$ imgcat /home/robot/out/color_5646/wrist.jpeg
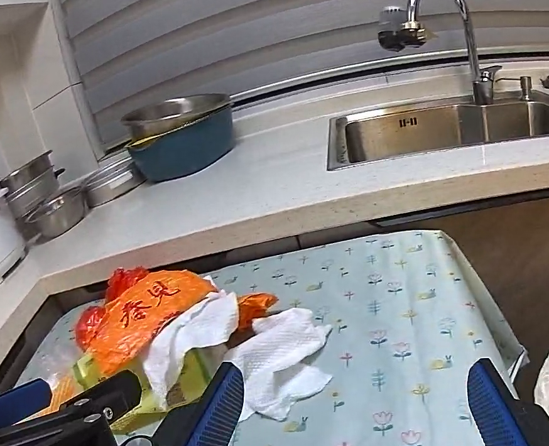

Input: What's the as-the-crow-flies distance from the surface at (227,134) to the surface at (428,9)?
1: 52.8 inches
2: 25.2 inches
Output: 2
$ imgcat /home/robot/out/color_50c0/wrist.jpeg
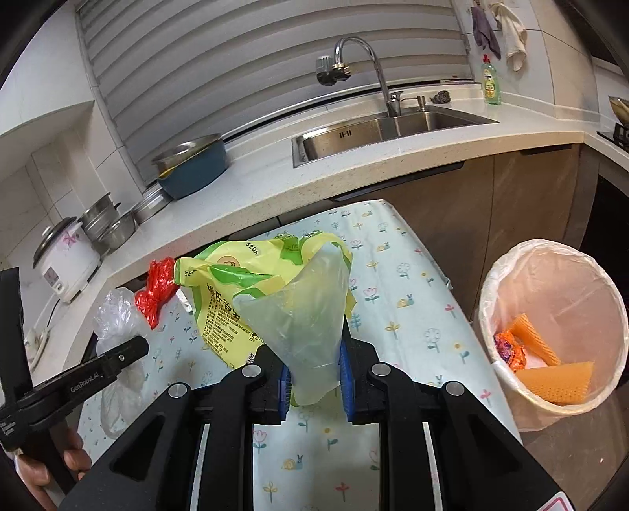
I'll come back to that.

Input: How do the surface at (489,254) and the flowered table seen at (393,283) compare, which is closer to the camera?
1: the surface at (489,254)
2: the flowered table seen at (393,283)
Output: 2
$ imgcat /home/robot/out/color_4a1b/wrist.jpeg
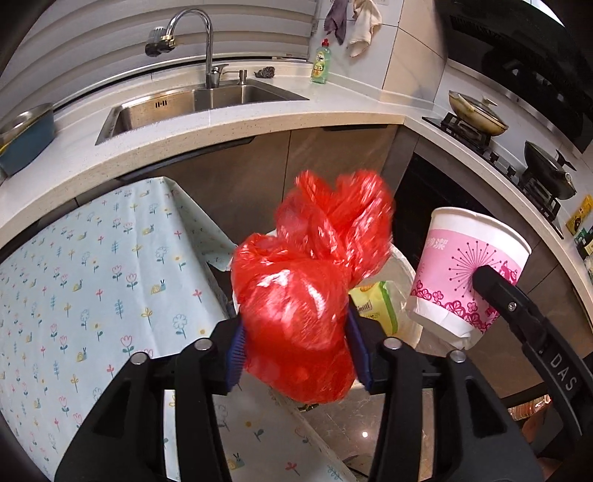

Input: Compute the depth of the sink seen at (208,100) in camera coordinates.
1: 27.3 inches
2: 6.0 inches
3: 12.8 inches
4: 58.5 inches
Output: 1
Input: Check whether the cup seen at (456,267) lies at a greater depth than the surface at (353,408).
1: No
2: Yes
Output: 1
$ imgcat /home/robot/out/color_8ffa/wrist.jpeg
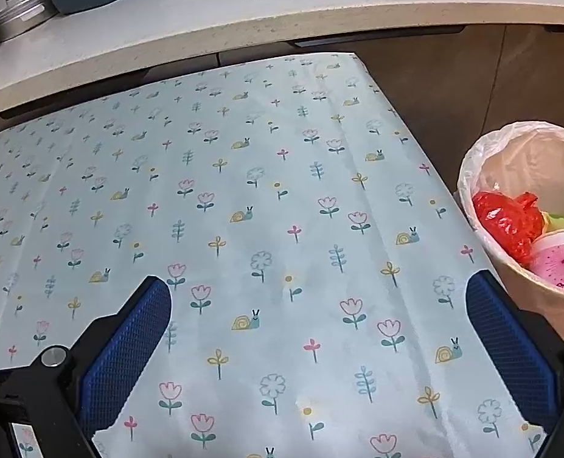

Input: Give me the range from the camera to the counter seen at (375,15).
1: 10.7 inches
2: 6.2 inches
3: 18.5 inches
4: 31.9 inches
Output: 3
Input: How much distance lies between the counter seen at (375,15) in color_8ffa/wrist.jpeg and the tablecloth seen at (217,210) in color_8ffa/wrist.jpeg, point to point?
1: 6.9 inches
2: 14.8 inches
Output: 2
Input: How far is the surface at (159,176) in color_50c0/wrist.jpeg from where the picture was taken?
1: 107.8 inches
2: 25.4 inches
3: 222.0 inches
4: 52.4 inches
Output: 2
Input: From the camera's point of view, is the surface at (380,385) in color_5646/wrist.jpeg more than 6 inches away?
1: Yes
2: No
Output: 1
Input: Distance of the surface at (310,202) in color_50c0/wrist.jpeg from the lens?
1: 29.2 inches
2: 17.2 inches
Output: 2
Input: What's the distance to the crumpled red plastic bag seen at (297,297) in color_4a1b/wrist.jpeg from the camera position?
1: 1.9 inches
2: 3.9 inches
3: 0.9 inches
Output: 2
